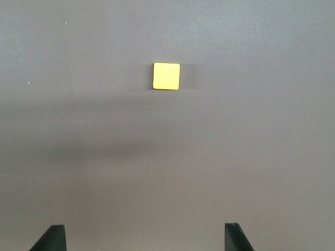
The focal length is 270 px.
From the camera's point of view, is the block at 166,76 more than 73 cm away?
no
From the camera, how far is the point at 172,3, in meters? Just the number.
0.538
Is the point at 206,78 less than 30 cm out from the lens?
no
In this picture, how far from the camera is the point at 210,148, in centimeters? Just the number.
61.0
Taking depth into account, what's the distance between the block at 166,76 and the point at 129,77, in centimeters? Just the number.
9.3
